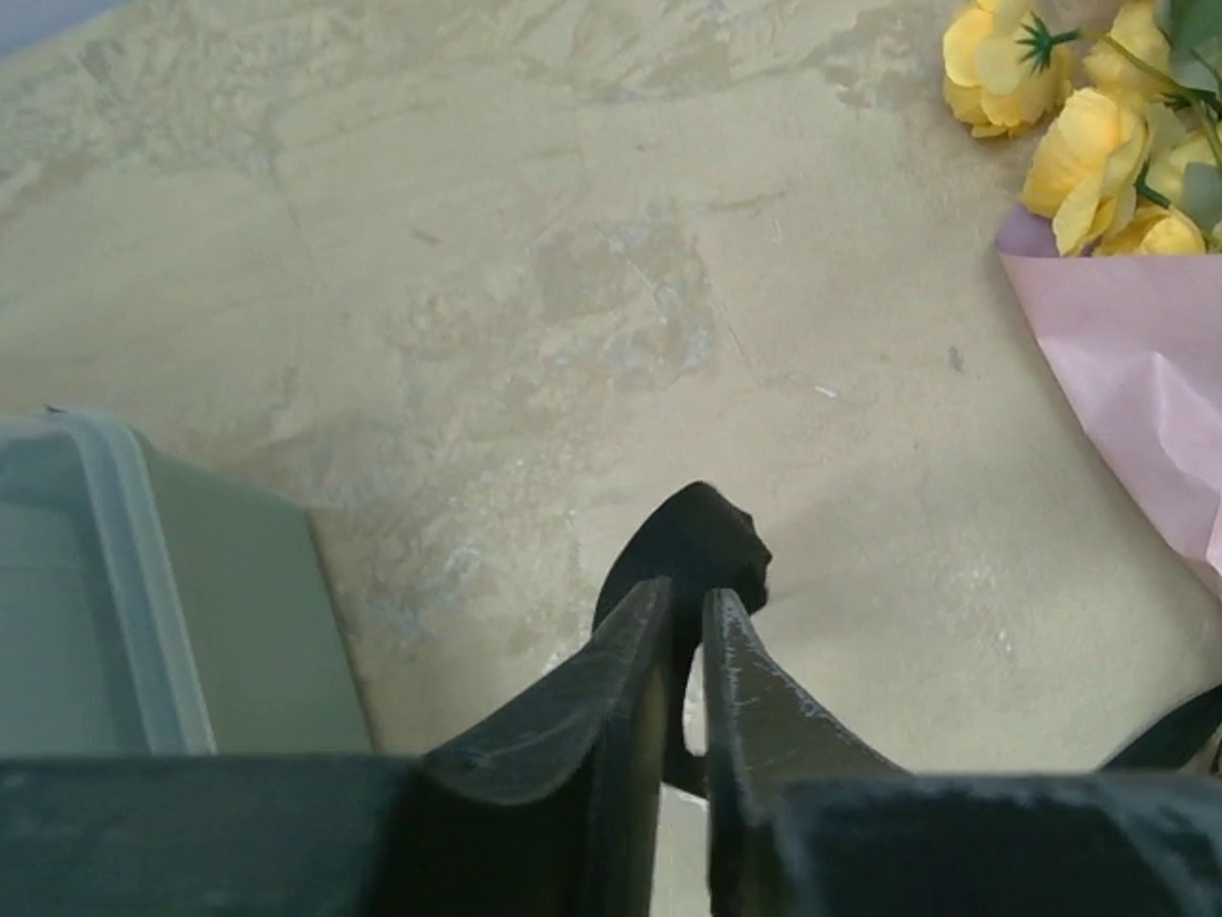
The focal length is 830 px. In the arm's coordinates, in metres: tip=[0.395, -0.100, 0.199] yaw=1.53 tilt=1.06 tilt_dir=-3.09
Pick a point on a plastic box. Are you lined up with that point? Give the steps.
Plastic box: pixel (125, 631)
Spot straight below the gripper: (782, 623)
Error right in the picture ≈ -0.173 m
Error up in the picture ≈ -0.006 m
Picture right, in the arm's axes = (cos(yaw), sin(yaw)) = (cos(1.53), sin(1.53)) = (0.041, 0.999)
Picture up, in the arm's axes = (-sin(yaw), cos(yaw)) = (-0.999, 0.041)
Move = error right × picture right + error up × picture up = -0.173 × (0.041, 0.999) + (-0.006) × (-0.999, 0.041) = (-0.001, -0.173) m
New position = tip + move = (0.395, -0.100) + (-0.001, -0.173) = (0.394, -0.273) m
Distance to move = √((-0.001)² + (-0.173)²) = 0.173 m
Lined up (within 0.02 m)? 0.173 ≥ 0.02, so no
